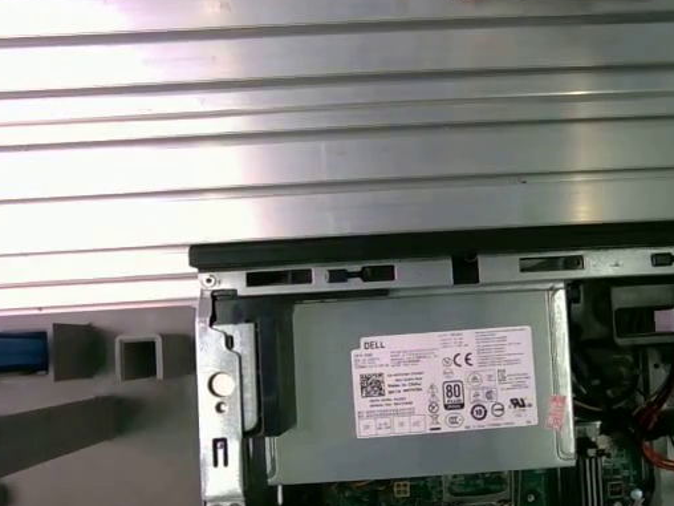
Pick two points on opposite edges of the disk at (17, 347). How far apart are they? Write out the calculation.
Physical size ≈ 2.4 cm
Opposite edges: (17, 332), (17, 372)
Size in the image = 372 - 332 = 40 px
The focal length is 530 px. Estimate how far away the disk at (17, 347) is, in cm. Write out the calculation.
Depth = focal length · physical size / size in the image = 530 · 2.4 / 40 = 31.8 cm
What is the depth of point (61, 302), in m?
0.375
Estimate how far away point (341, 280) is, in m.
0.212
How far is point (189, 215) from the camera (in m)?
0.379
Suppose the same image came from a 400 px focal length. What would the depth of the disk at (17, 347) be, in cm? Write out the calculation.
Depth = focal length · physical size / size in the image = 400 · 2.4 / 40 = 24.0 cm
